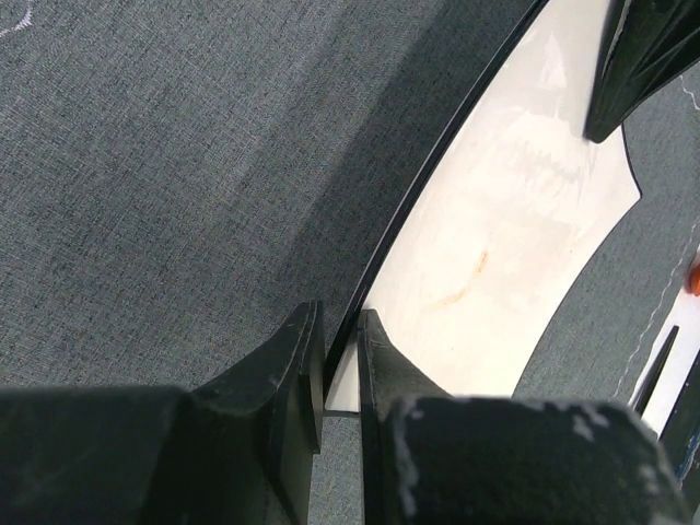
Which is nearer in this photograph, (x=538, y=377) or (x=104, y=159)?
(x=104, y=159)

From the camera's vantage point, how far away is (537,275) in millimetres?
282

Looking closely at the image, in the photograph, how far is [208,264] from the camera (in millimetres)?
188

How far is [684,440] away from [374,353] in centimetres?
51.4

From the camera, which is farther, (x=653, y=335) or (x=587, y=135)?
(x=653, y=335)

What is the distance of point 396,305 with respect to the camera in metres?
0.192

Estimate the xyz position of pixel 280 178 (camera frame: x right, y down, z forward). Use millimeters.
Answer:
(-34, -41, 198)

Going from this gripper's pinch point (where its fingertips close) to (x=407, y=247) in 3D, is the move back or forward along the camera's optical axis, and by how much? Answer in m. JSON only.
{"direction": "forward", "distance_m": 0.032}

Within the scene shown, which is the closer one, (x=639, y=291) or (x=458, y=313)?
(x=458, y=313)

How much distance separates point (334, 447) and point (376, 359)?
16.9 cm

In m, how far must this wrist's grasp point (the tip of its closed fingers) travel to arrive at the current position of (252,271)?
0.067

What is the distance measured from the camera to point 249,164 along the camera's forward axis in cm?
19.0

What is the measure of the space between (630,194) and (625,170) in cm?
3.0

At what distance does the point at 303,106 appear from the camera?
19.7 cm

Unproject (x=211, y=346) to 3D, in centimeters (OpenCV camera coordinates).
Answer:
(-6.6, 3.6, 19.6)

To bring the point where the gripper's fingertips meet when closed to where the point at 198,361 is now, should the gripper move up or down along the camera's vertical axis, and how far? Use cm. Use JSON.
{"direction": "down", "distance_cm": 2.7}

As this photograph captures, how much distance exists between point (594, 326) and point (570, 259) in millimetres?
75

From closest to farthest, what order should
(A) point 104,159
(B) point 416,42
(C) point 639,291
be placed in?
(A) point 104,159 → (B) point 416,42 → (C) point 639,291

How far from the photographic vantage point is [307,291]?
0.215 meters

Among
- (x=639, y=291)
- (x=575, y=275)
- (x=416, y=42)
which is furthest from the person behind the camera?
(x=639, y=291)

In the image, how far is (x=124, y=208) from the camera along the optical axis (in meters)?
0.169

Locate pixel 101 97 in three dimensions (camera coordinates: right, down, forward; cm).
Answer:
(-9.5, -6.3, 15.9)

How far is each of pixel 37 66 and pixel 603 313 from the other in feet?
1.264

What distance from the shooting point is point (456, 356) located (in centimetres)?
24.6

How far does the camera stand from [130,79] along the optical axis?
0.532 ft

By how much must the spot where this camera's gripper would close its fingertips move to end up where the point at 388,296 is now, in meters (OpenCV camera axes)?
(0.019, -0.003, 0.033)
